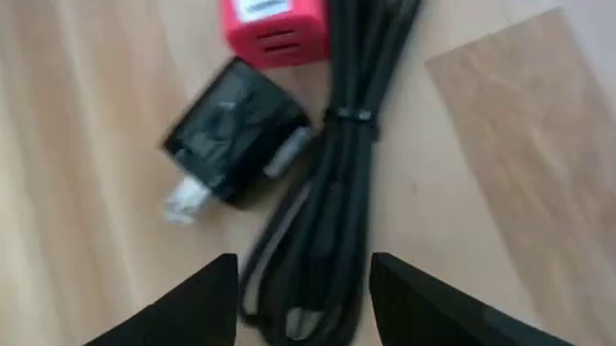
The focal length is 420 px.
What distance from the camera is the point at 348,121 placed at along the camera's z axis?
13.7cm

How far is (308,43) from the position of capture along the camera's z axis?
14.5 centimetres

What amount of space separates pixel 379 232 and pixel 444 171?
30mm

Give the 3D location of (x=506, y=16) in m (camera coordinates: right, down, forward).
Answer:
(0.068, -0.054, 0.155)

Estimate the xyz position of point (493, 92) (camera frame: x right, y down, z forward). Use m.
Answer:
(0.062, -0.027, 0.150)

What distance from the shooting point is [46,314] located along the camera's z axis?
15.6 cm

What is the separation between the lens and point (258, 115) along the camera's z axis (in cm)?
12.6

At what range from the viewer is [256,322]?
138 mm

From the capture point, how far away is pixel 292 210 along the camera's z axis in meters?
0.140

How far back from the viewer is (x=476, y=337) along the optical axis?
6.4cm

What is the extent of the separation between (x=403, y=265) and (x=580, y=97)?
0.308 ft

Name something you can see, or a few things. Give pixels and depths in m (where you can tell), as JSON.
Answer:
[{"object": "small black adapter", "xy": [235, 134], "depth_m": 0.125}, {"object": "coiled black cord", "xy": [339, 184]}]

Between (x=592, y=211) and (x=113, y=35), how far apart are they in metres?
0.190

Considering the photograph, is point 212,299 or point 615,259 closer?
point 212,299

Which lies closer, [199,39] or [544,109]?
[544,109]

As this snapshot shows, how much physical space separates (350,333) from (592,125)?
0.102 metres

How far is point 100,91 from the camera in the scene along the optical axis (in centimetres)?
17.2

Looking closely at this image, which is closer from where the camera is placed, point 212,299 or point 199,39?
point 212,299
